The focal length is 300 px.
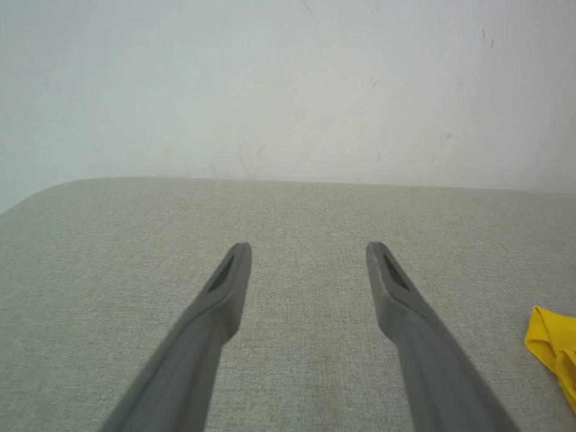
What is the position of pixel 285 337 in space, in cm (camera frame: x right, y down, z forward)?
(-0.1, 8.4, 20.9)

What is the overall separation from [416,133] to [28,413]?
1.927ft

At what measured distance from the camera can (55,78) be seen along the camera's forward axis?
0.536 m

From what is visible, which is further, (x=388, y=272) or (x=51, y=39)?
(x=51, y=39)

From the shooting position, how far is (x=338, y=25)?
443mm

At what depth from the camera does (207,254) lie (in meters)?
0.291

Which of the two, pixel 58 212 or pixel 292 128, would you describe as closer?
pixel 58 212

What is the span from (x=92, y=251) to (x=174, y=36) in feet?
1.198

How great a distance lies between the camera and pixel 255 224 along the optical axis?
332mm

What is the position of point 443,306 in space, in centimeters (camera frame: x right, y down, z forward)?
(12.2, 7.2, 22.4)

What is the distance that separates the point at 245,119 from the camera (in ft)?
1.800

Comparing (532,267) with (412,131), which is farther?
(412,131)

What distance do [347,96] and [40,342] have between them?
1.618 ft

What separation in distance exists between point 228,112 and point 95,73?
229 millimetres

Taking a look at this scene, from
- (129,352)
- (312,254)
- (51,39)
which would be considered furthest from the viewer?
(51,39)

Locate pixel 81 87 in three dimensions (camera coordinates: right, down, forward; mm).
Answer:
(-363, -226, 543)

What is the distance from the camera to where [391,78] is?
18.80 inches

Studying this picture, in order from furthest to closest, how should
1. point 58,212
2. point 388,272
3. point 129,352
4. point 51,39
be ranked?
point 51,39, point 58,212, point 129,352, point 388,272

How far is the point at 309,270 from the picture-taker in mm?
264

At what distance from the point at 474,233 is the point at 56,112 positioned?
715mm

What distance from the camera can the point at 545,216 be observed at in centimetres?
31.4

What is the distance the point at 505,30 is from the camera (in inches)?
16.39

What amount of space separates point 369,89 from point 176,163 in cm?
39.8
